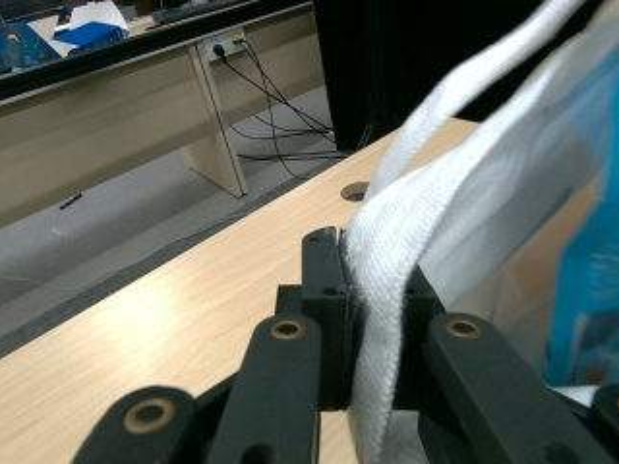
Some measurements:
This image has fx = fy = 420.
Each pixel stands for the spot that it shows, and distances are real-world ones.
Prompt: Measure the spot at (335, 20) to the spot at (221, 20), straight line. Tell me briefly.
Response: Best guess: 1.4 feet.

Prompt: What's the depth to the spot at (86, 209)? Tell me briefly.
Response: I'd estimate 7.4 feet.

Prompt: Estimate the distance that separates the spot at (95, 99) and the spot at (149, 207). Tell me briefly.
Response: Straight line: 2.5 feet.

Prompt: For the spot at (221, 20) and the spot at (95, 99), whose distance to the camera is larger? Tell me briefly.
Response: The spot at (95, 99) is deeper.

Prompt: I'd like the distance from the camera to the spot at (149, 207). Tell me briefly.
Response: Looks like 7.1 feet.

